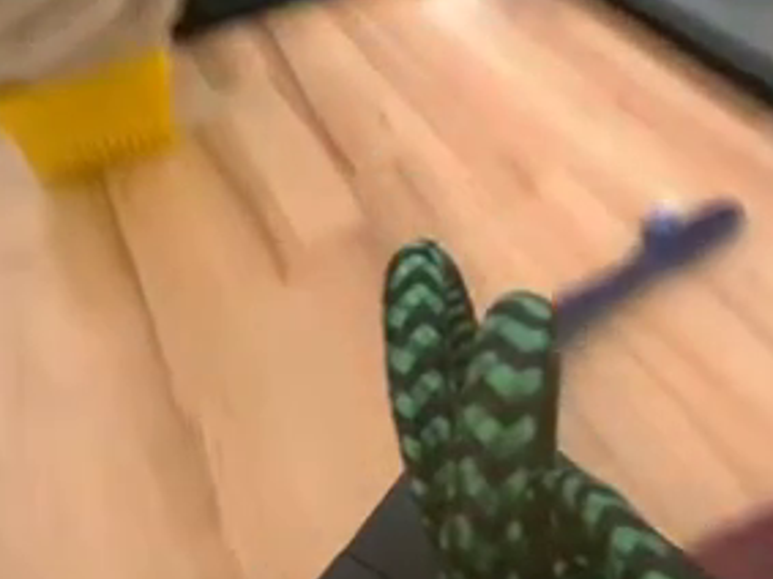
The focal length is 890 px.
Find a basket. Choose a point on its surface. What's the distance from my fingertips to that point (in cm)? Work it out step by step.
Where the fingertips would meet: pixel (477, 478), depth ~ 10.9 cm
Basket: pixel (91, 118), depth ~ 56.8 cm
Ahead = object depth - fingertip depth = 56.8 - 10.9 = 45.9 cm
Right of the fingertips ~ -20.2 cm
Down from the fingertips ~ -15.1 cm
Distance = sqrt(ahead**2 + right**2 + down**2) = sqrt(45.9**2 + (-20.2)**2 + (-15.1)**2) = 52.4 cm
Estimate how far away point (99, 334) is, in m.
0.481
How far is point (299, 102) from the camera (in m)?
0.629
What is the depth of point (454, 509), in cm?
7.5
